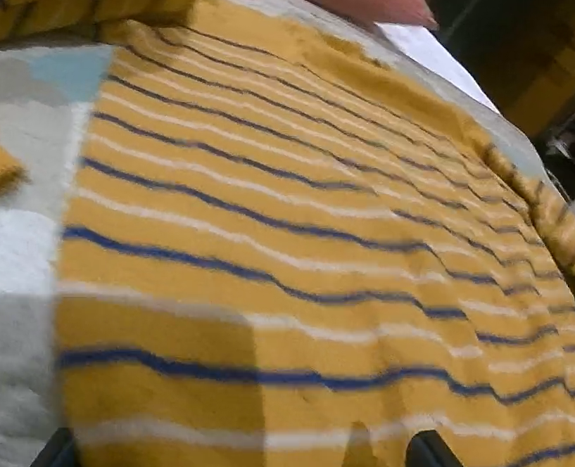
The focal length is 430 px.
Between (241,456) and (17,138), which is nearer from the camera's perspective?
(241,456)

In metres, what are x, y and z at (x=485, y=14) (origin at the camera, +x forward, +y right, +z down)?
(2.863, 1.560, -1.789)

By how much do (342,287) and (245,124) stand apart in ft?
0.368

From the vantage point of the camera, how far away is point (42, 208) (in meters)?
0.138

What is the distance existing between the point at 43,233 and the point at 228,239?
6.7 centimetres

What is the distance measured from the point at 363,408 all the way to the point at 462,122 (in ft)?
1.400

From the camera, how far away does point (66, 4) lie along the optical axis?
200 millimetres

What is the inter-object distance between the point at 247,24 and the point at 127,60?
17.7 centimetres

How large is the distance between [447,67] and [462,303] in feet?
2.793

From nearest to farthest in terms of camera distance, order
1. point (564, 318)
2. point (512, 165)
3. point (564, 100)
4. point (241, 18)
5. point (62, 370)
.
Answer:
point (62, 370) → point (564, 318) → point (241, 18) → point (512, 165) → point (564, 100)

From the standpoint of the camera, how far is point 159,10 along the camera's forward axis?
26.3cm

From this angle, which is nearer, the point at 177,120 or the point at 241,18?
the point at 177,120

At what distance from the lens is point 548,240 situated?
1.340 feet

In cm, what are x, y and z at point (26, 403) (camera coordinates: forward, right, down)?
(9.5, -7.1, 4.4)

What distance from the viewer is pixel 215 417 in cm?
11.0

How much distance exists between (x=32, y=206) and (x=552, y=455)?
258 millimetres

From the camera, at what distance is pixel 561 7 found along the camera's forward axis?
238.8 cm

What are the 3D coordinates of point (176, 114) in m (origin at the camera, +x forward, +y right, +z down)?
(0.216, -0.056, -0.064)

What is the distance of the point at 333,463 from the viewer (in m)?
0.120

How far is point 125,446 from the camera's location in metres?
0.091

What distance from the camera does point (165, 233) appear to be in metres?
0.146

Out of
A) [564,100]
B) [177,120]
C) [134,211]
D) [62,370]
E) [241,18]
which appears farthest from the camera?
[564,100]

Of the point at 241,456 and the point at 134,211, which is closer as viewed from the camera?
the point at 241,456
